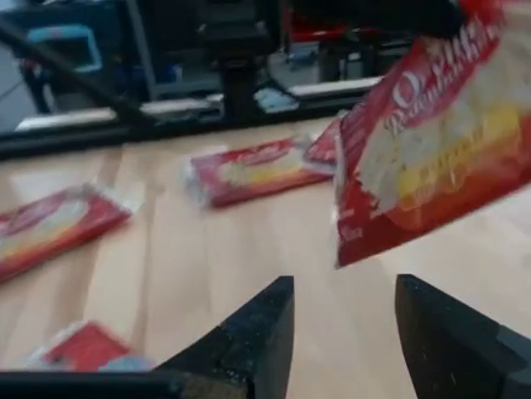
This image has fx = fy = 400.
[request] What's the planar correction from the current tool axis to the face-down popcorn bag seen at (505, 102)?
[1] right: 6.4 centimetres; down: 4.6 centimetres
[2] right: 6.4 centimetres; up: 4.6 centimetres
[3] left: 6.4 centimetres; up: 4.6 centimetres
[4] left: 6.4 centimetres; down: 4.6 centimetres
[reply] 2
[request] Would the hand remain short of the face-down popcorn bag seen at (505, 102) following a 2 centimetres forward move along its axis?
[1] No
[2] Yes
[reply] 2
